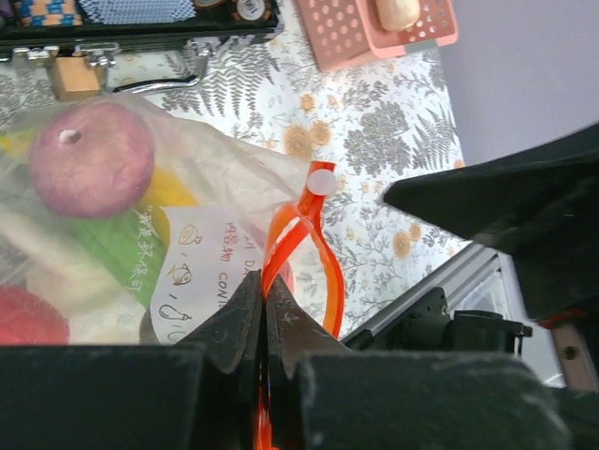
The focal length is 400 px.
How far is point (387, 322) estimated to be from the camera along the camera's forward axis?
0.540m

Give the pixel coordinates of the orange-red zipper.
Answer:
[296, 235]

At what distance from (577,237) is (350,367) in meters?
0.190

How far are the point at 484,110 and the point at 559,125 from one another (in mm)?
113

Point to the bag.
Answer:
(105,226)

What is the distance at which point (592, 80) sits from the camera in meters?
0.595

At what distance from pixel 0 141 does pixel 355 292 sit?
0.397 m

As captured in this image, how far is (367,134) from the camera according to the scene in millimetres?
548

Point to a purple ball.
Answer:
(91, 144)

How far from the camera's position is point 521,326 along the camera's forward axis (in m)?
0.444

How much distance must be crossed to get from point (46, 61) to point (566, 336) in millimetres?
352

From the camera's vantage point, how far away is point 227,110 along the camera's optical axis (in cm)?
40.3

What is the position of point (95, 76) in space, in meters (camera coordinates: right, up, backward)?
(-0.155, 0.113, -0.296)

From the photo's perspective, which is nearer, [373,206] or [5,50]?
[5,50]

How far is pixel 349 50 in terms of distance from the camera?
1.499 feet

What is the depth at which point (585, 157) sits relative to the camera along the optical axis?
165 millimetres

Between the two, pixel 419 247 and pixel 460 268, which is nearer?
pixel 419 247

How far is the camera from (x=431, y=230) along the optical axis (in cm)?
63.7

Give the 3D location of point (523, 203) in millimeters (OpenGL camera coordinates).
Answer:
(99, 9, -184)
